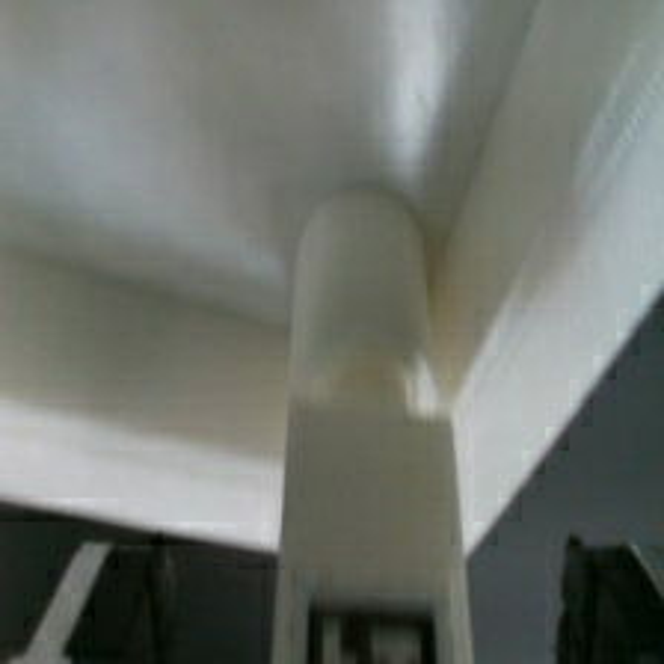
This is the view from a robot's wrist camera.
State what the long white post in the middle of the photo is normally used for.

It looks like a furniture leg, which is used to support something such as a small table.

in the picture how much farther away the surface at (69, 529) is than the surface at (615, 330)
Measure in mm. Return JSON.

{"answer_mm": 99}

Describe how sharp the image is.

The image is blurry and low in detail.

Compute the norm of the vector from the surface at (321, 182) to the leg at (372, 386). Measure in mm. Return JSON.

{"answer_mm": 33}

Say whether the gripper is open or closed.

It looks open.

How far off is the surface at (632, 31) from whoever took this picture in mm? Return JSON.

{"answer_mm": 64}

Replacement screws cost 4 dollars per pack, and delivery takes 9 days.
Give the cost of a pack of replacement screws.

A pack of replacement screws costs 4 dollars.

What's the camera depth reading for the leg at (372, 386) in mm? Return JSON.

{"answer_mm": 91}

